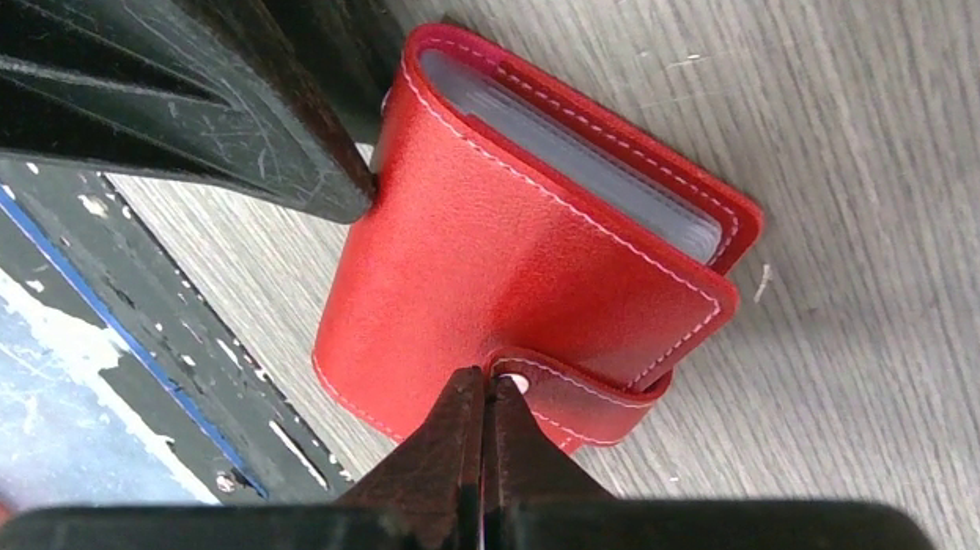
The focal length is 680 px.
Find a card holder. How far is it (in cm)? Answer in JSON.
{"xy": [546, 245], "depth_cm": 12.5}
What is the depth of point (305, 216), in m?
0.182
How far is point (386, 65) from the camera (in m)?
0.140
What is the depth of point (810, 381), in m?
0.145
